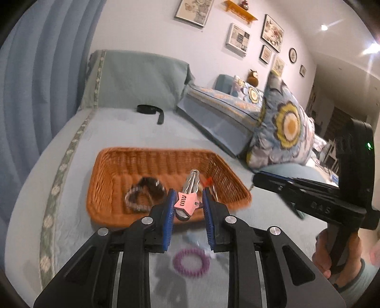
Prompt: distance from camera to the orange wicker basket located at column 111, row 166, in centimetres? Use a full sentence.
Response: The orange wicker basket located at column 111, row 166 has a depth from the camera of 29.3 centimetres.

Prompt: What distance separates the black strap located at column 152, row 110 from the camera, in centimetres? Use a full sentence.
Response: Looking through the camera, the black strap located at column 152, row 110 is about 91.9 centimetres away.

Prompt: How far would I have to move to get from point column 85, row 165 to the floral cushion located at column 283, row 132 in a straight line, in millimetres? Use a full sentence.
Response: Point column 85, row 165 and the floral cushion located at column 283, row 132 are 636 millimetres apart.

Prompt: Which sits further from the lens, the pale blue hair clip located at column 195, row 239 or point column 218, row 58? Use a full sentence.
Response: In this photo, of point column 218, row 58 and the pale blue hair clip located at column 195, row 239, the more distant one is point column 218, row 58.

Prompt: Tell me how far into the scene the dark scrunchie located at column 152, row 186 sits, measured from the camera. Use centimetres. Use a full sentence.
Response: The estimated depth of the dark scrunchie located at column 152, row 186 from the camera is 24.5 centimetres.

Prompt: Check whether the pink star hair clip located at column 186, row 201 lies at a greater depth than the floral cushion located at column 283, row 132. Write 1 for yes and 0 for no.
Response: 0

